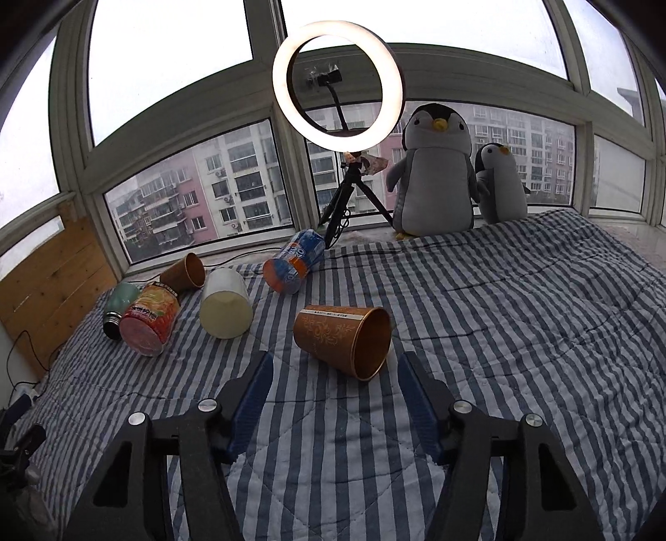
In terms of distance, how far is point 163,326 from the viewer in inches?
12.01

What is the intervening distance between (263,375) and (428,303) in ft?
0.874

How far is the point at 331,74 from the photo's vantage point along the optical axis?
0.359 meters

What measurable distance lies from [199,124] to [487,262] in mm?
651

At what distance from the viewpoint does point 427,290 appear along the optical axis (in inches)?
13.49

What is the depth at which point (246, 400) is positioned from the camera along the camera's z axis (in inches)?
3.11

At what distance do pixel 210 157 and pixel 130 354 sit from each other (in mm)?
498

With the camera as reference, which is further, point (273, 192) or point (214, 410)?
point (273, 192)

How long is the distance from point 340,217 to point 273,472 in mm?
429

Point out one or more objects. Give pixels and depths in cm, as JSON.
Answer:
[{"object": "tripod", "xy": [338, 87], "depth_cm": 38.4}, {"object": "blue bottle", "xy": [295, 262], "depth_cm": 37.6}, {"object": "brown paper cup", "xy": [341, 338], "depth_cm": 21.9}]

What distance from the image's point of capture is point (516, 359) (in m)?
0.215

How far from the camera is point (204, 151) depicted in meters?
0.528

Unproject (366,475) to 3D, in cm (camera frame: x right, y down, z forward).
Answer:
(2.6, 14.4, 16.0)

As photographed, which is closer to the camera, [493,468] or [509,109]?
[493,468]

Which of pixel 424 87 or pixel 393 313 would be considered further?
pixel 424 87

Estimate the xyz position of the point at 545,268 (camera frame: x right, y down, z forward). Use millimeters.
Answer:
(352, -35, 319)

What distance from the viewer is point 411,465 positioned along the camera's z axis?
0.160 m

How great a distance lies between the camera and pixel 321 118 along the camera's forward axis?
434 millimetres
